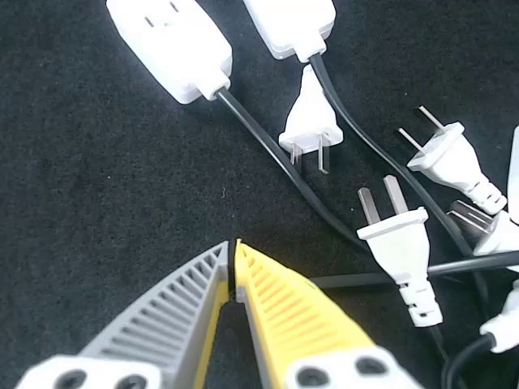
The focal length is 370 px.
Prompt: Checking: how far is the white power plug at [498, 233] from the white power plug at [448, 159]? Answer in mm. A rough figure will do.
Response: 33

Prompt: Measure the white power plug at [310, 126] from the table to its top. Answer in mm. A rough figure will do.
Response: 16

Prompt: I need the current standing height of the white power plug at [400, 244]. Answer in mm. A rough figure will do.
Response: 26

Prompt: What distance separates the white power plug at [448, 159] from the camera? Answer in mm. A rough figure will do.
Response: 145

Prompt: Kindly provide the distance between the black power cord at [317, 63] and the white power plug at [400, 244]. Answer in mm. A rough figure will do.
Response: 77

